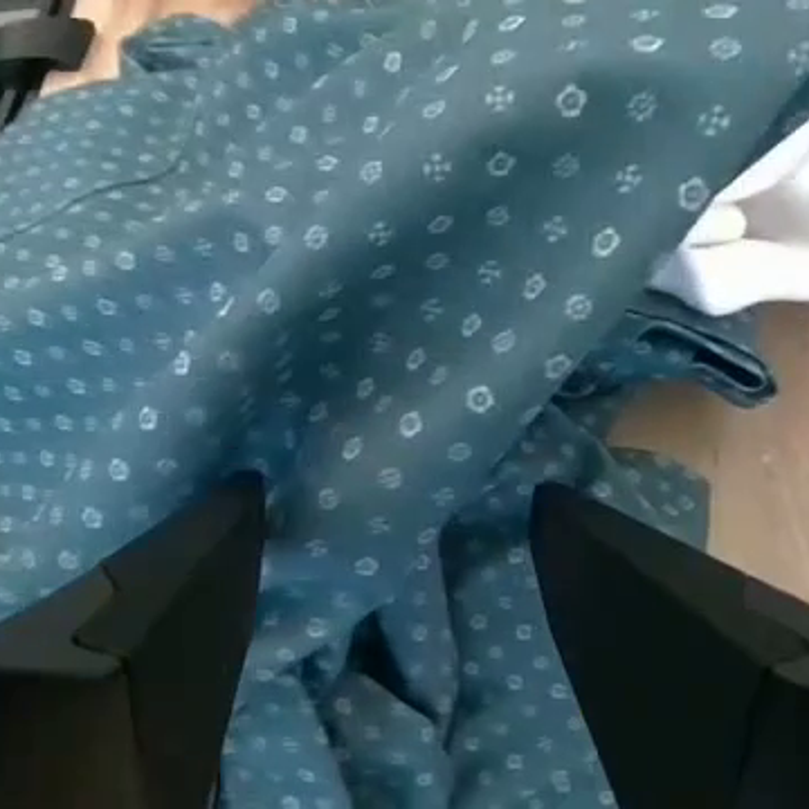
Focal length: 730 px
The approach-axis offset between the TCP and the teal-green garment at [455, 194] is 2 cm.
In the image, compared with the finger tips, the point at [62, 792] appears lower.
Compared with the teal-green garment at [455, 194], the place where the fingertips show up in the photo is lower.
